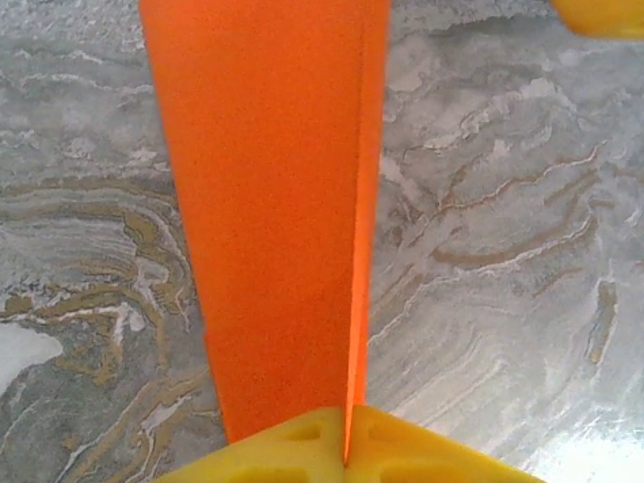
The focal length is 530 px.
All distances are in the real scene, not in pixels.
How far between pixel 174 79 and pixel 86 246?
5.0cm

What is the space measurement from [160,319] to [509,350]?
0.087 meters

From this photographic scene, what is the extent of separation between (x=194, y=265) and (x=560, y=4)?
10.1cm

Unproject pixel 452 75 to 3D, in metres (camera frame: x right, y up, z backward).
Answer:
(0.040, 0.051, -0.163)

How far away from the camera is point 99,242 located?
0.128 metres

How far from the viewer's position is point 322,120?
142 mm

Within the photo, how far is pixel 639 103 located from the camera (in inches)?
6.75

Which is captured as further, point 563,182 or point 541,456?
point 563,182

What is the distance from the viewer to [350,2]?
16.1 centimetres

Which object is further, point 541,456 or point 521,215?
point 521,215

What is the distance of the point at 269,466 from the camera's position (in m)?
0.071

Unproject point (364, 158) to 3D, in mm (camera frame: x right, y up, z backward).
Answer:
(11, 22, -143)

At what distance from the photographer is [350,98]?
0.480ft

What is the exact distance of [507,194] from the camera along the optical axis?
5.96 inches

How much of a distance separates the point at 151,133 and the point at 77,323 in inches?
2.03

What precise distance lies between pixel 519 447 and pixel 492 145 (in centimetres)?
8.3

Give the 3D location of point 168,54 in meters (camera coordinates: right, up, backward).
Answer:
(-0.042, 0.051, -0.146)

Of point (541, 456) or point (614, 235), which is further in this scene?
point (614, 235)

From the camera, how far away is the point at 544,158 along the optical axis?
15.8cm

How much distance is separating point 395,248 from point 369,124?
36 millimetres

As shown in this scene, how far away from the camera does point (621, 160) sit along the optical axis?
162 mm
